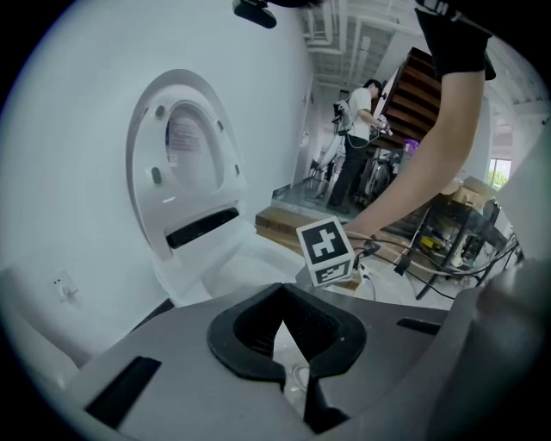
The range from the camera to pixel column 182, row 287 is 275 millimeters.
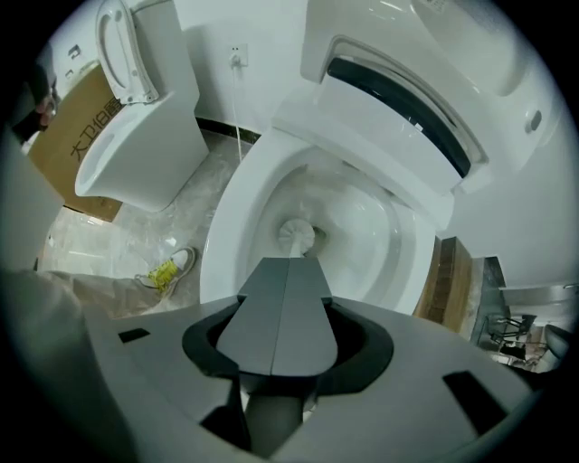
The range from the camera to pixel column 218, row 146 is 668 millimeters.
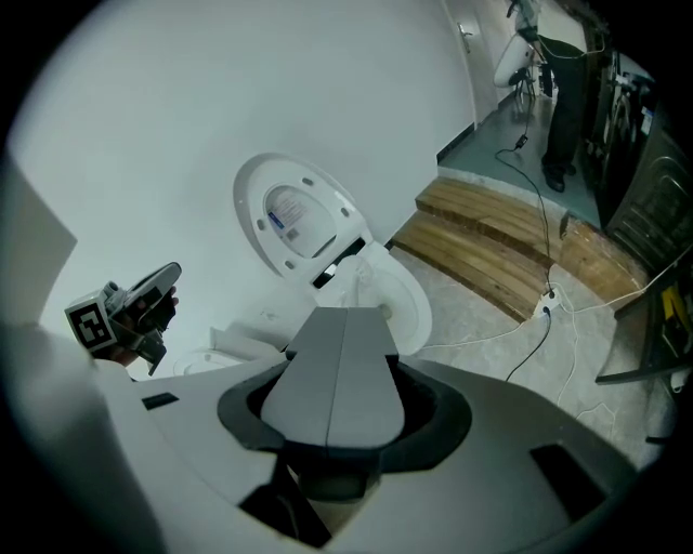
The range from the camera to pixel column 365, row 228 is 712 millimeters.
